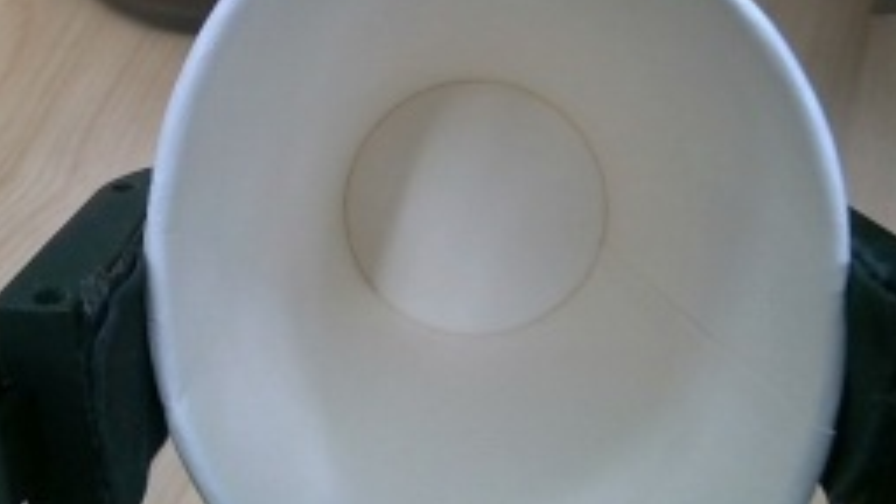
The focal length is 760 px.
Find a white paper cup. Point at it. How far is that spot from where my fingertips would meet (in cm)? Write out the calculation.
Where the fingertips would meet: at (439, 253), depth: about 11.4 cm
White paper cup: at (502, 229), depth: about 12.1 cm
Forward = object depth - fingertip depth = 12.1 - 11.4 = 0.7 cm
Right of the fingertips: about 1.1 cm
Down from the fingertips: about -0.3 cm
Total distance = sqrt(forward^2 + right^2 + down^2) = sqrt(0.7^2 + 1.1^2 + (-0.3)^2) = 1.3 cm
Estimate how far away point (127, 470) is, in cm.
7.4
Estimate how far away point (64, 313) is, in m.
0.065
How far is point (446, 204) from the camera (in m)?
0.121
